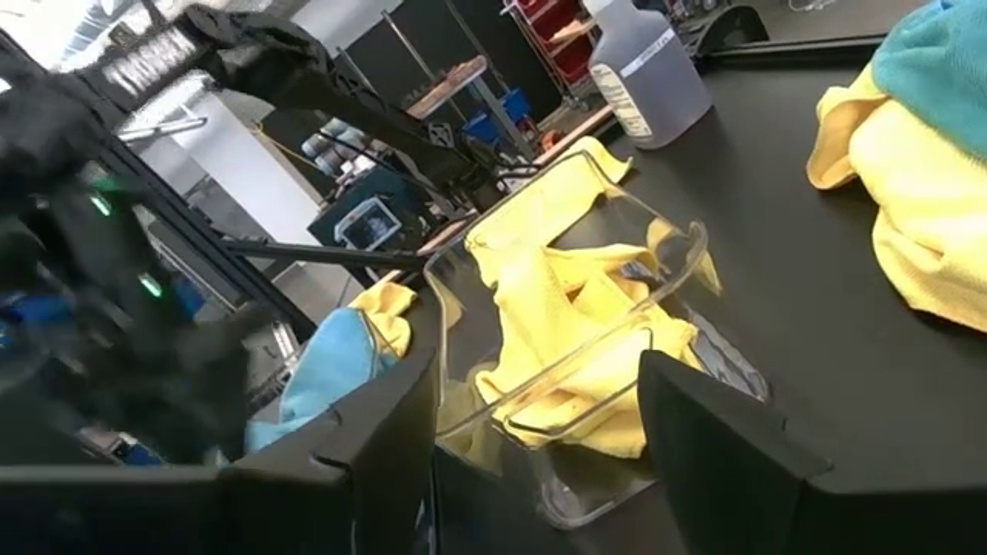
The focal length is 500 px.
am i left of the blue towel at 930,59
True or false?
true

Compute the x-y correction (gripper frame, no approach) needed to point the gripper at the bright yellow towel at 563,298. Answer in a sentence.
The gripper should go 30 millimetres right and 58 millimetres down.

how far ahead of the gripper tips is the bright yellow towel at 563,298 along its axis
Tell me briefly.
178 millimetres ahead.

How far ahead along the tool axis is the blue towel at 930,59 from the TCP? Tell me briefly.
Looks like 222 millimetres.

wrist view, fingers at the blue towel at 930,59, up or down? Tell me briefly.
Up in the wrist-cam view.

